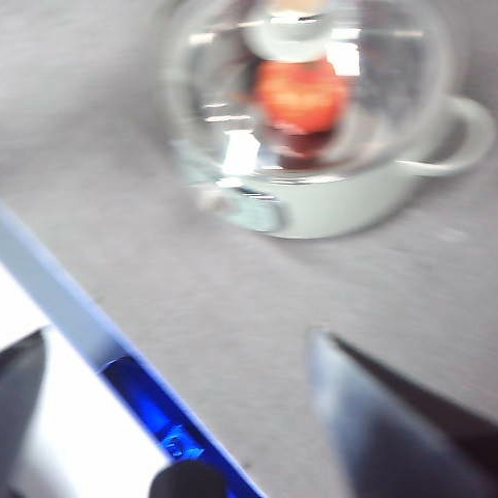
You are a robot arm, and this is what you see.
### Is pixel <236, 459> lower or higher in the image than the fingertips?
lower

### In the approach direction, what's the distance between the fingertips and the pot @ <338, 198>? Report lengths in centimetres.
24.7 centimetres

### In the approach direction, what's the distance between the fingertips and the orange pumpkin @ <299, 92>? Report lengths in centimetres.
31.8 centimetres

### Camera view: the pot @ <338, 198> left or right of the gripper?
right

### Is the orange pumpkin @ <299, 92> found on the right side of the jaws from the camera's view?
yep

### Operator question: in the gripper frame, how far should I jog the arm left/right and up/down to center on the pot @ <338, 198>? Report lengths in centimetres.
right by 12.7 centimetres and down by 2.6 centimetres

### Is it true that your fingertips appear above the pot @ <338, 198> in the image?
nope

